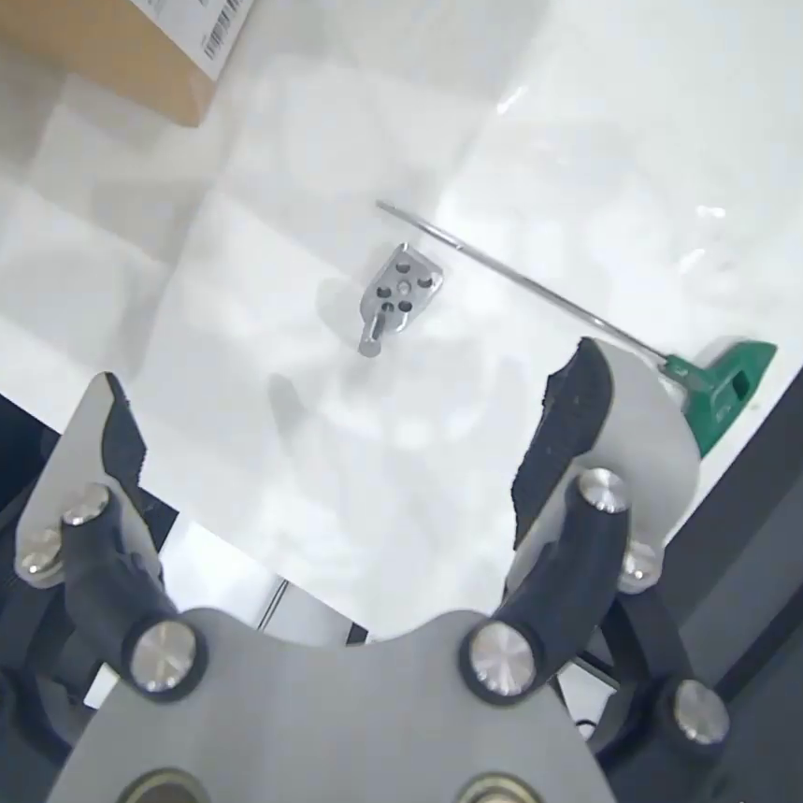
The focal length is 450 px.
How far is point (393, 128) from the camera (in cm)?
21.1
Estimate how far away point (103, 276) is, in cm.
24.9
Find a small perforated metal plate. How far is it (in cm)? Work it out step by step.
Position in the image: (398, 295)
Opposite edges: (359, 344), (426, 258)
Size in the image = √((426 - 359)² + (344 - 258)²) = 109 px
Real size ≈ 5.0 cm
Depth = focal length · real size / size in the image = 450 · 5.0 / 109 = 20.6 cm
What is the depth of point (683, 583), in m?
0.709
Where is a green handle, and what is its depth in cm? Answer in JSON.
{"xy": [729, 379], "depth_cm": 18.3}
